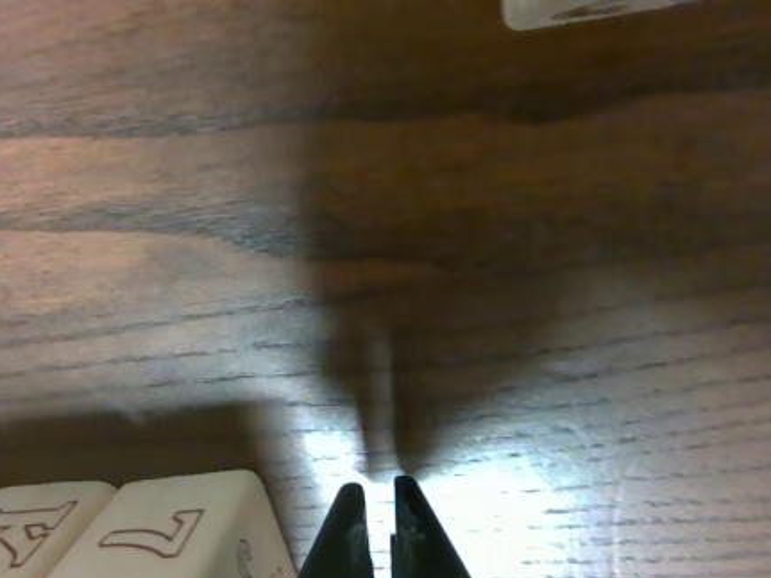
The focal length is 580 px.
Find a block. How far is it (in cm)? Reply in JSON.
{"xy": [176, 573], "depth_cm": 8.6}
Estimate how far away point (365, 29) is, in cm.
7.8
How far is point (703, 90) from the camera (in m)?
0.075
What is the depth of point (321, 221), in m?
0.089
